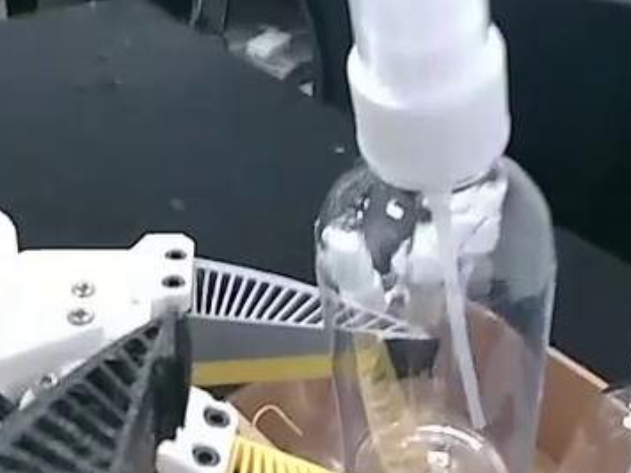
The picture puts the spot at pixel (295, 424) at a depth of 358 millimeters.
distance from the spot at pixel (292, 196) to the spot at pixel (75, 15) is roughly 310 millimeters
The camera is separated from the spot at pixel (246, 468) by 145 millimeters.
